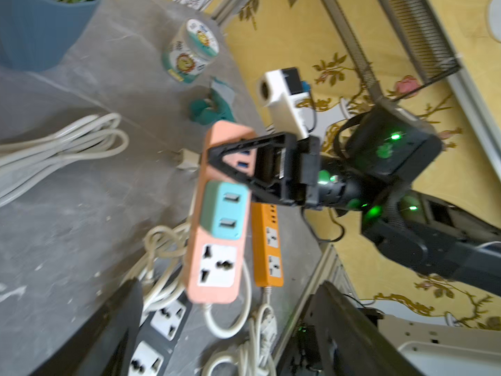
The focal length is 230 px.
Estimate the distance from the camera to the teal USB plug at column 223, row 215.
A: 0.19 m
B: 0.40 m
A
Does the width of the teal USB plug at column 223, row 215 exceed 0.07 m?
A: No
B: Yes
A
